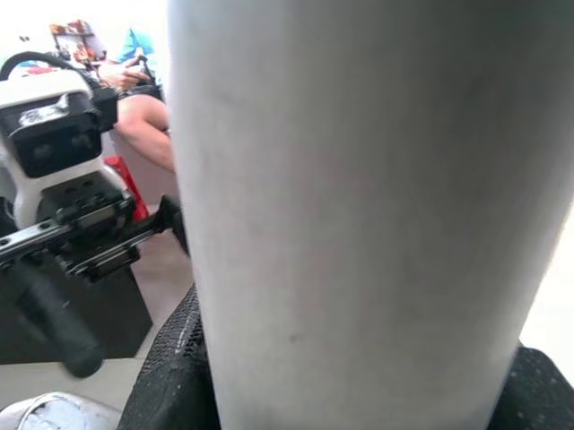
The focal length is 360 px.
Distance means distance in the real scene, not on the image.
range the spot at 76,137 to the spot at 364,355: 18 cm
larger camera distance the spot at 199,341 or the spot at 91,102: the spot at 91,102
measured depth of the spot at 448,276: 5 cm
